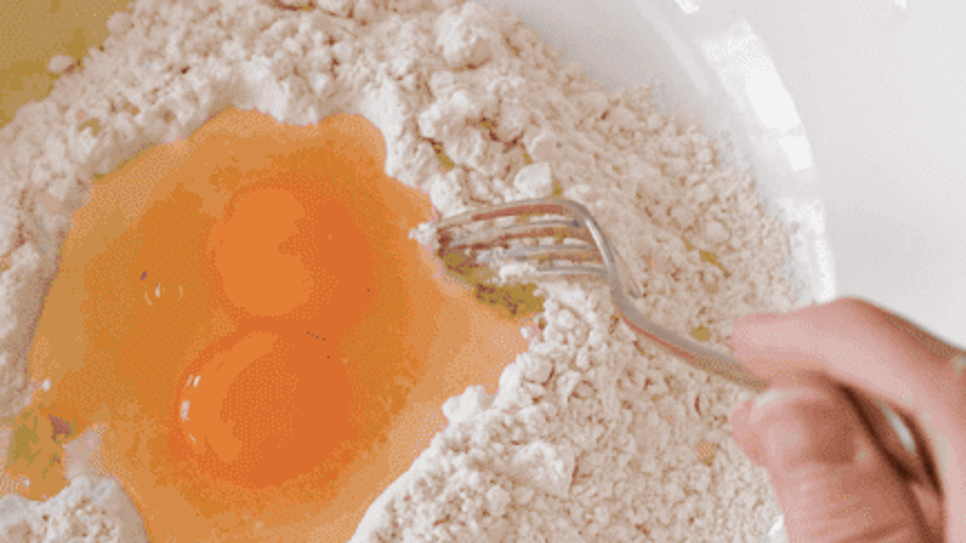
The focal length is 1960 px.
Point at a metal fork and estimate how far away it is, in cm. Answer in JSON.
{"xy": [599, 259], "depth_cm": 39.6}
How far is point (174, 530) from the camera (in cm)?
41.8
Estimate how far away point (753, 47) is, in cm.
43.2
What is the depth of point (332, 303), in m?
0.42
